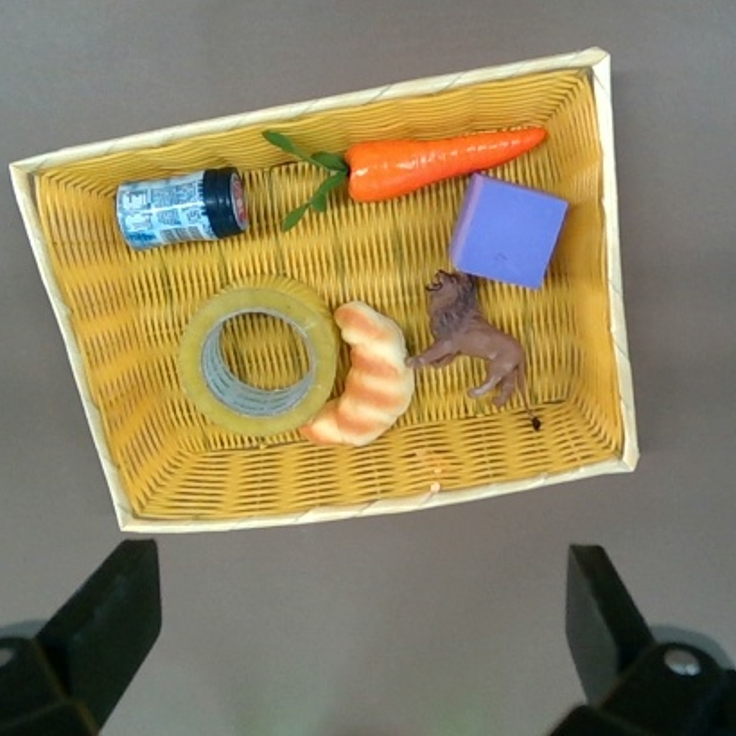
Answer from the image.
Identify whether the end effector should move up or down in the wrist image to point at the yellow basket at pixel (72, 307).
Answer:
up
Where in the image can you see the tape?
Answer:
(262, 356)
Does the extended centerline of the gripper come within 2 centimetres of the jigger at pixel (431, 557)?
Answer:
No jigger visible
